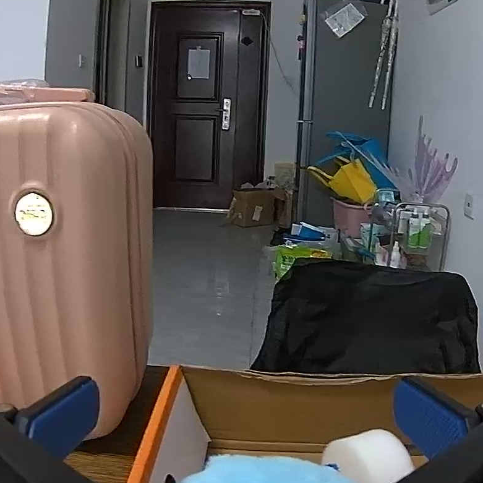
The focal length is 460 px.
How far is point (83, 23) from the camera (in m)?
2.60
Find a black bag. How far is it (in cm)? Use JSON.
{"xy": [337, 317], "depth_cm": 108.7}
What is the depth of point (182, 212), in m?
4.56
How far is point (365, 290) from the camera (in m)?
1.07
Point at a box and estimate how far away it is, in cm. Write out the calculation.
Location: (252, 208)
Edges: (229, 208), (274, 208)
Size in pixels = 274 − 229 = 45 px
Actual size ≈ 40.2 cm
Depth = focal length × actual size / size in pixels = 460 × 40.2 / 45 = 410.9 cm
